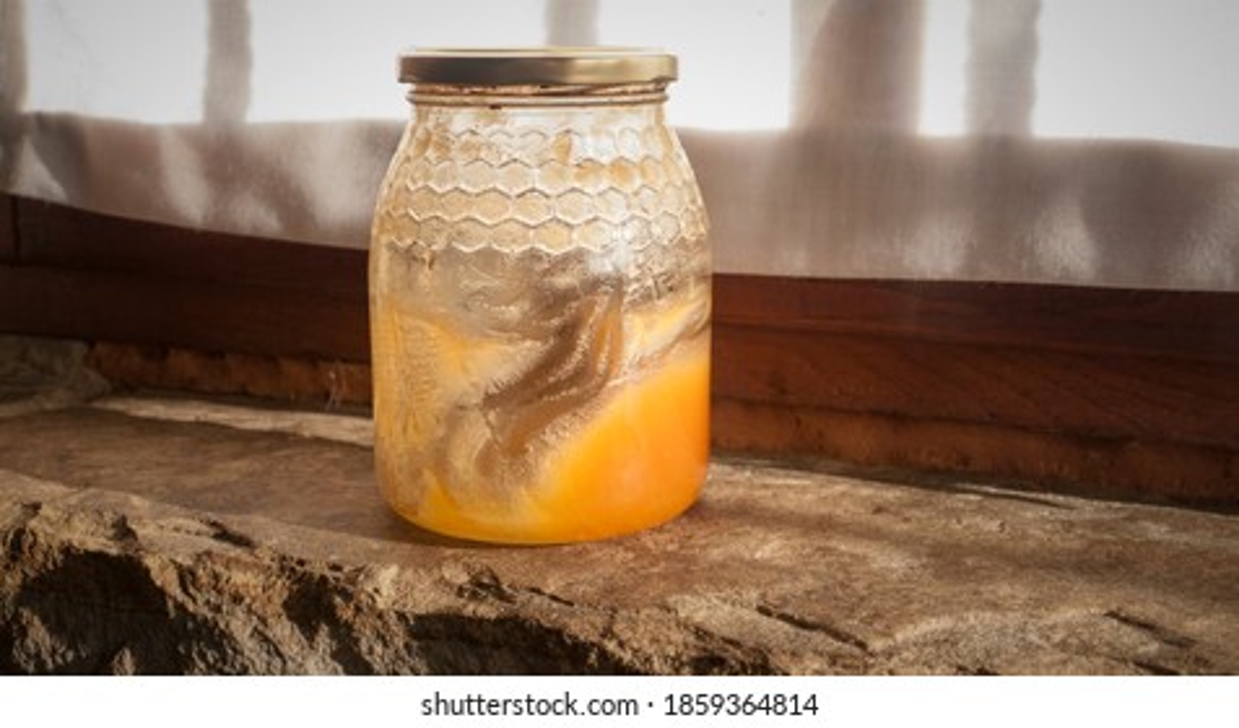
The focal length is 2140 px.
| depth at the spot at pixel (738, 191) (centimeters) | 71.6 |
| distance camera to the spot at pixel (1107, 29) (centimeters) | 66.1 |
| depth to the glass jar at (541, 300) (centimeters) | 63.4 |
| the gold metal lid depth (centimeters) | 61.8 |
